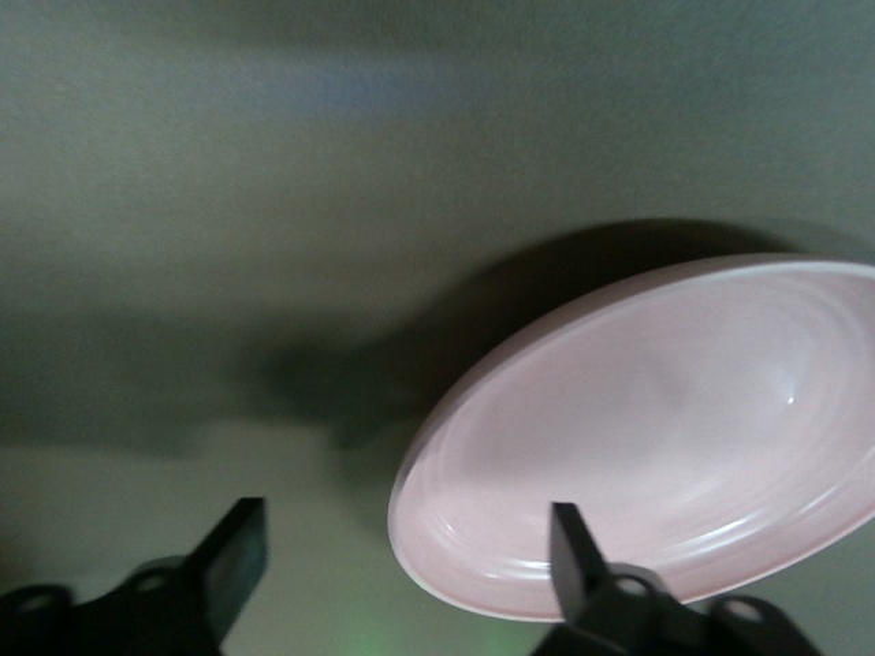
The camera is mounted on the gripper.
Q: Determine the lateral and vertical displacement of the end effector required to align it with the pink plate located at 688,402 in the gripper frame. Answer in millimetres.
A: The sideways and vertical offset from the gripper's axis to the pink plate located at 688,402 is 99mm right and 35mm up.
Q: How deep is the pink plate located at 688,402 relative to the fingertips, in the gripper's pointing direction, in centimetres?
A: The approach-axis offset between the TCP and the pink plate located at 688,402 is 2.9cm.
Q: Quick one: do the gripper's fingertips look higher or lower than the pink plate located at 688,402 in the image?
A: The gripper's fingertips are lower in the image.
